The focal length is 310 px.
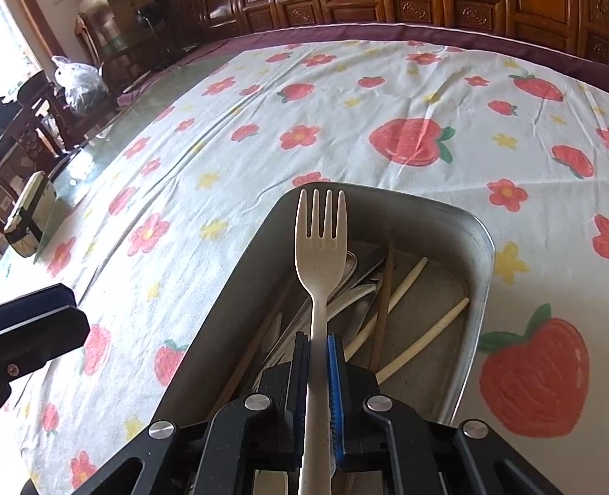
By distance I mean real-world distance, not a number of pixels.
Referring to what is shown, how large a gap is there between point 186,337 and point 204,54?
1.373 m

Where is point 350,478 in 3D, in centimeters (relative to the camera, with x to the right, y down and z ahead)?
(2.2, 11.7, 12.3)

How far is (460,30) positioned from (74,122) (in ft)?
5.674

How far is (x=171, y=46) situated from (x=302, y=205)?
1791 millimetres

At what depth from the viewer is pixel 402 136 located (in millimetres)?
271

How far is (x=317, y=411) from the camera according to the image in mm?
100

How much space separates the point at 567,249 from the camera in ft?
0.532

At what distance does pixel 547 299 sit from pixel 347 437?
0.167 meters

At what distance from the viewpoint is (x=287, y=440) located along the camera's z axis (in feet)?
0.219

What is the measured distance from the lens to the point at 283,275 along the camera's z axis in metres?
0.193

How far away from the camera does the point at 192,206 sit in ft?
0.947

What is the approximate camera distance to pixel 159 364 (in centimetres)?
19.6

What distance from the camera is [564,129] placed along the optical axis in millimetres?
230

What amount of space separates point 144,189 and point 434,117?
13.40 inches

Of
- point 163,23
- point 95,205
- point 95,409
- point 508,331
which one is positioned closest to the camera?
point 508,331

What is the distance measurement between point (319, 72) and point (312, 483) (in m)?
0.467

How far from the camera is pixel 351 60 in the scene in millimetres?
411

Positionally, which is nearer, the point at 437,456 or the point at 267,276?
the point at 437,456

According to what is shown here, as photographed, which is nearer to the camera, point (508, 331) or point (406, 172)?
point (508, 331)

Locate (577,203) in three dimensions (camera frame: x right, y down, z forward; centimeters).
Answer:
(22.5, -4.2, 17.9)

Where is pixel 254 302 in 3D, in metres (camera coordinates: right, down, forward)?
(-0.029, 0.031, 0.173)

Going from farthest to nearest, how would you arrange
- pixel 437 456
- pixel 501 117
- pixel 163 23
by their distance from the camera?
pixel 163 23 → pixel 501 117 → pixel 437 456

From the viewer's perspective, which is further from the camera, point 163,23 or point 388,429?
point 163,23
